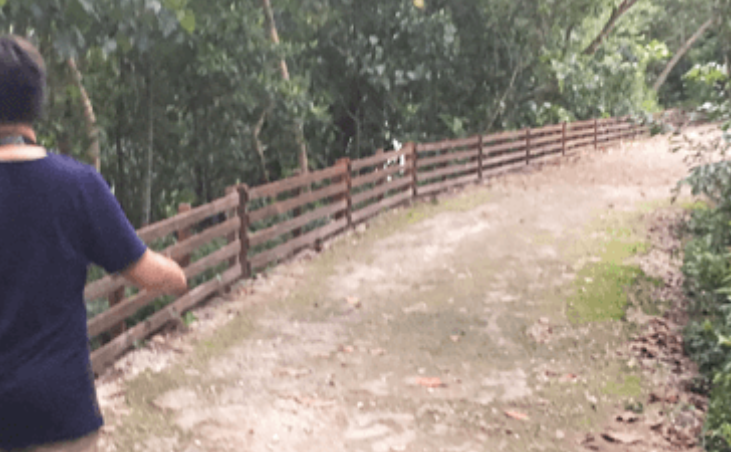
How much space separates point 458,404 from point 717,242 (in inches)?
223

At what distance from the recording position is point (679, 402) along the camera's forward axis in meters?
6.88

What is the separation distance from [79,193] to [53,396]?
586 millimetres

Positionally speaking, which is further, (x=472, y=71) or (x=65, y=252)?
(x=472, y=71)

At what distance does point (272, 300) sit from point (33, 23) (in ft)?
12.8

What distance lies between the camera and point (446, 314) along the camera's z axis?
363 inches

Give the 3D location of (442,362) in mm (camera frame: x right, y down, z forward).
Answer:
(638, 1121, 7731)

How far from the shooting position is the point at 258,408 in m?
6.63

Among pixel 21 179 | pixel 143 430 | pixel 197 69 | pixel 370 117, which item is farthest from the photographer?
pixel 370 117

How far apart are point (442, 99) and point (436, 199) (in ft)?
17.4

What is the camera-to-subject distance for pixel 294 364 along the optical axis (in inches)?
302

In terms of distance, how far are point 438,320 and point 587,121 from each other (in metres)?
20.0

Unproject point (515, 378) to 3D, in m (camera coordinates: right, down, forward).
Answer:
(1.18, 1.19, 7.37)

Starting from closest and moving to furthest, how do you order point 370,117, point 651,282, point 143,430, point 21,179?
1. point 21,179
2. point 143,430
3. point 651,282
4. point 370,117

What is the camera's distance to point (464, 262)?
11.5 metres

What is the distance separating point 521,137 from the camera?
22.1m

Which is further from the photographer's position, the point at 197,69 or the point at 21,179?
the point at 197,69

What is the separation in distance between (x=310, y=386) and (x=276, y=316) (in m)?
2.02

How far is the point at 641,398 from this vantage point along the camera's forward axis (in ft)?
22.8

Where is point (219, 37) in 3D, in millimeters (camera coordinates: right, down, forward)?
(-2016, -2617, 12807)

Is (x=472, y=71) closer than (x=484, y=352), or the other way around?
(x=484, y=352)

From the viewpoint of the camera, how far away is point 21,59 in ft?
8.66

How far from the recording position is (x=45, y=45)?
9.86m
